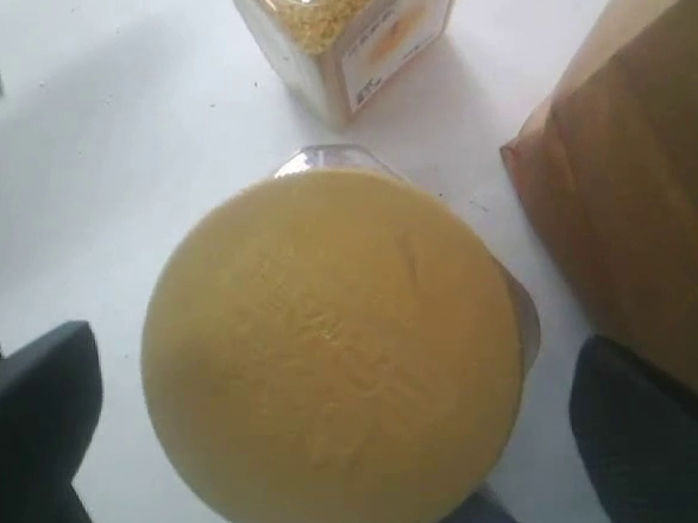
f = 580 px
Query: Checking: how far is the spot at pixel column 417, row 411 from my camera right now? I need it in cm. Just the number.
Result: 13.2
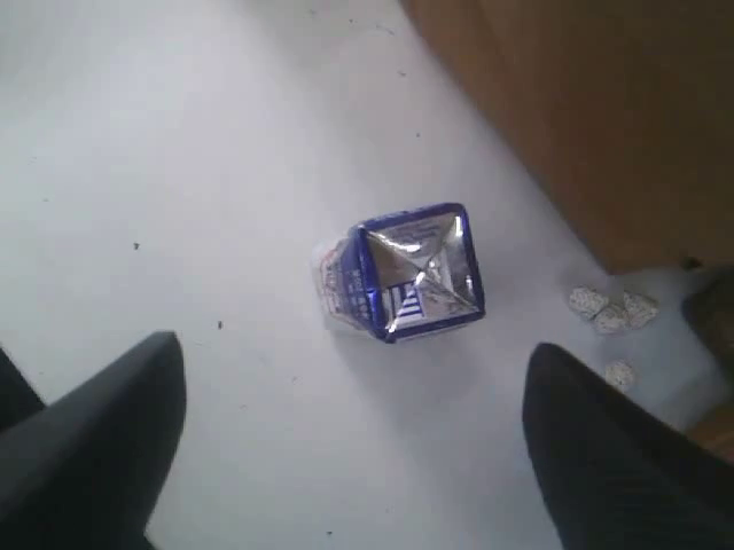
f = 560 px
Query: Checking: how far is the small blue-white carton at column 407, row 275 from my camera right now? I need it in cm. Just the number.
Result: 19.7
